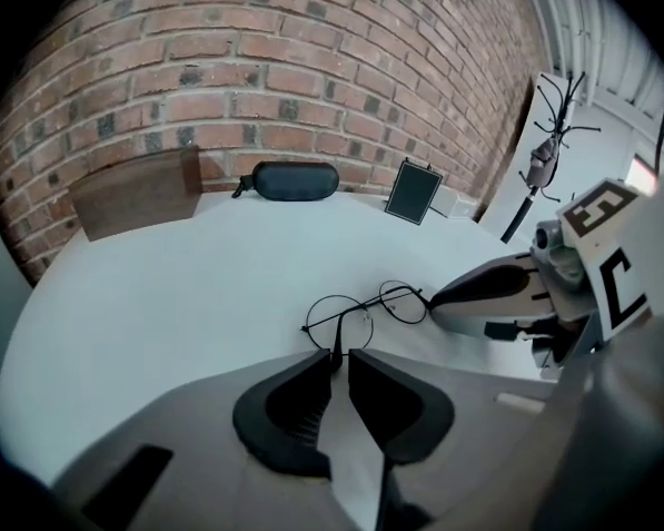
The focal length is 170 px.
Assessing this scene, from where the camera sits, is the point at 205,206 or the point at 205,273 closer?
the point at 205,273

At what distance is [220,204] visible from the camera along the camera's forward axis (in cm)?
25.5

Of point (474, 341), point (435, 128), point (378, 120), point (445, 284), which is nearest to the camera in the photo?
point (474, 341)

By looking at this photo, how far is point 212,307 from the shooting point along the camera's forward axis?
122 millimetres

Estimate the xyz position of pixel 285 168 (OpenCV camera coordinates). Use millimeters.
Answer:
(-81, -165, 260)

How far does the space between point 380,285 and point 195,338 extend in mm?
179

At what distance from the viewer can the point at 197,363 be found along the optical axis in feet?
0.289

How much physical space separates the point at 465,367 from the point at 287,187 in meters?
0.349

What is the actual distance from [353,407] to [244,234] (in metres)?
0.216

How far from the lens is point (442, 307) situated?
134 mm

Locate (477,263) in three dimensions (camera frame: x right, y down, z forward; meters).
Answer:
(0.307, -0.006, 0.286)

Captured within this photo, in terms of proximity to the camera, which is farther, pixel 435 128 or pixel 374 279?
pixel 435 128

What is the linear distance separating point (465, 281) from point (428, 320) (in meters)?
0.054

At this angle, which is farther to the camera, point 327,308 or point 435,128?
point 435,128

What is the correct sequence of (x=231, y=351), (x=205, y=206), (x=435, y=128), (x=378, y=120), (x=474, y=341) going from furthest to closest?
(x=435, y=128), (x=378, y=120), (x=205, y=206), (x=474, y=341), (x=231, y=351)

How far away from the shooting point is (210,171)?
0.885 ft

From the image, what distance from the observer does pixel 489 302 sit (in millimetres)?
98

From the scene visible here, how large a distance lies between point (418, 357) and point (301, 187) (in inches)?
11.96

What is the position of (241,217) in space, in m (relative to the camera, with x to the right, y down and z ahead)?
(-0.135, -0.072, 0.232)

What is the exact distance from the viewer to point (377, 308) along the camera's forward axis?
15.6cm

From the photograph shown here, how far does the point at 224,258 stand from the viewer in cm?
16.5

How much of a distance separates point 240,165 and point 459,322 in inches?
16.71

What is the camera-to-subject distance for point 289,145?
1.011 feet
